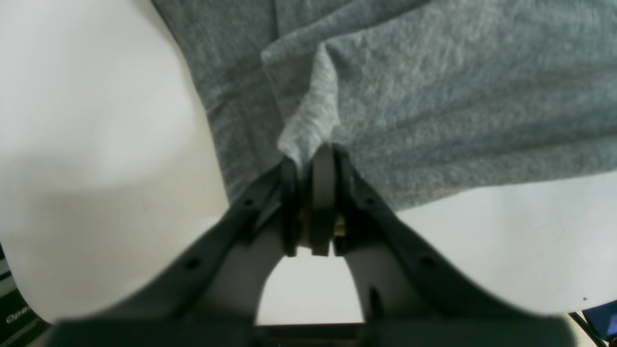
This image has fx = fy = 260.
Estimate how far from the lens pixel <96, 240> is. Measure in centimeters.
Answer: Roughly 22.3cm.
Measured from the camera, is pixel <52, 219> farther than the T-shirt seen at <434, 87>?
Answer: Yes.
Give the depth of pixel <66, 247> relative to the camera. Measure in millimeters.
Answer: Roughly 234mm.
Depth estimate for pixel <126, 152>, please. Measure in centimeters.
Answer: Roughly 19.7cm.
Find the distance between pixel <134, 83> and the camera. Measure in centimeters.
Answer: Roughly 18.5cm.
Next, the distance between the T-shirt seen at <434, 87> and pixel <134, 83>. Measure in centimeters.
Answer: Roughly 19.7cm.
